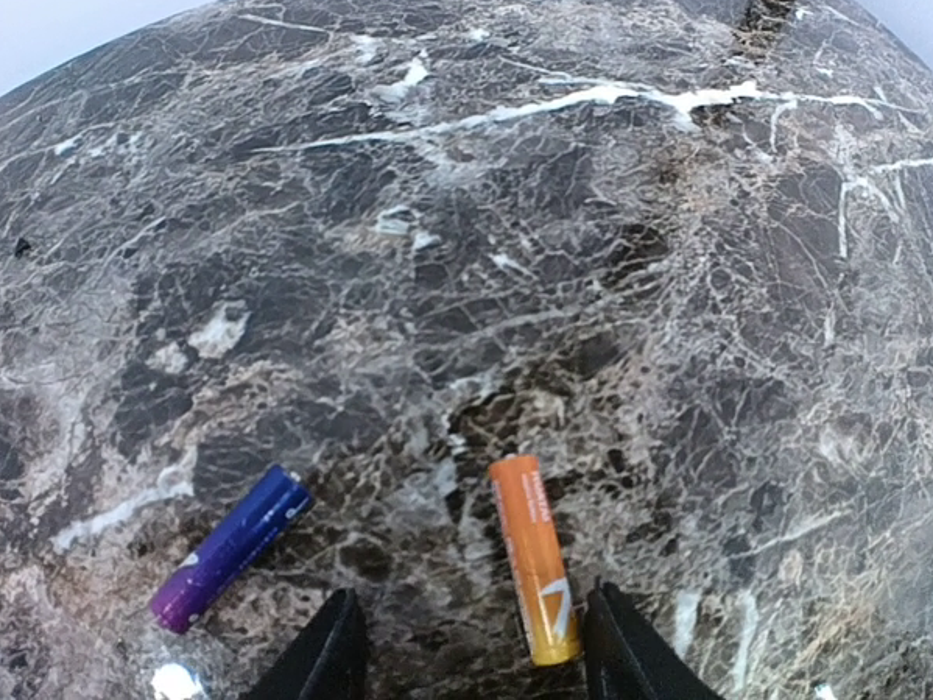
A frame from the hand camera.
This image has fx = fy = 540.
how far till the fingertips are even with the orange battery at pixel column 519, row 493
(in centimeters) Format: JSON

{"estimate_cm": 1.7}

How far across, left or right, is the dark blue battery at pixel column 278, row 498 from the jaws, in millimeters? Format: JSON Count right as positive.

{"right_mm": -39}

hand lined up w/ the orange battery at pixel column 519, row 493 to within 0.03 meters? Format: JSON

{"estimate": true}

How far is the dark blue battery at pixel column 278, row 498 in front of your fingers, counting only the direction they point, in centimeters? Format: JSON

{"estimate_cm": 1.3}

